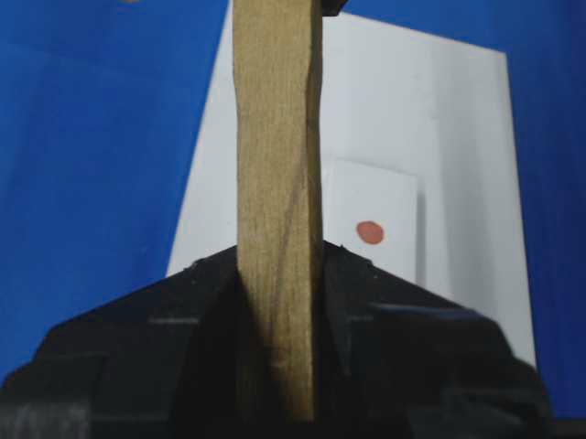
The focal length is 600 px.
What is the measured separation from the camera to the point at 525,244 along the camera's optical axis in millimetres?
380

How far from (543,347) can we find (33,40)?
36.7cm

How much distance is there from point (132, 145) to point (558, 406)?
11.38 inches

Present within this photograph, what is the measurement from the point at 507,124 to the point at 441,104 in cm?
4.9

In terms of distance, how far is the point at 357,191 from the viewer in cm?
35.4

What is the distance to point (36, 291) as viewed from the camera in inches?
12.28

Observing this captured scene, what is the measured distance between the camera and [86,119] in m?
0.362

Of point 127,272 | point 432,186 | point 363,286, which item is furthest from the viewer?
point 432,186

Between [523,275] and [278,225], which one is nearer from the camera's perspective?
[278,225]

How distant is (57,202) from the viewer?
33.5 centimetres

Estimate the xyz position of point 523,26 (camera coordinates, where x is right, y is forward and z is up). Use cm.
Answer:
(18.3, 46.5, 15.8)

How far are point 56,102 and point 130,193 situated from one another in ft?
0.254

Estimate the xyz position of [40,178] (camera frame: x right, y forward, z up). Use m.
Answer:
(-0.142, 0.340, 0.028)

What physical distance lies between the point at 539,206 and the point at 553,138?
60 millimetres

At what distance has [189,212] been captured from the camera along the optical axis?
345 millimetres

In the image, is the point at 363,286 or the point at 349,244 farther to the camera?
the point at 349,244

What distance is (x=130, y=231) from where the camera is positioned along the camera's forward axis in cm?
33.5

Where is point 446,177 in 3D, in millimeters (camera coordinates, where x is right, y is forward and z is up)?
(103, 389, 33)

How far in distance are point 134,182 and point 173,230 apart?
0.127 ft

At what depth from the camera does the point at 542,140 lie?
41.7cm

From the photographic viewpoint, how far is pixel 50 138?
0.352 metres

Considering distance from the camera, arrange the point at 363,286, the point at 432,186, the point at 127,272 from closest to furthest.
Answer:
the point at 363,286
the point at 127,272
the point at 432,186

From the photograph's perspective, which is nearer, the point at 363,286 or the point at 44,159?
the point at 363,286
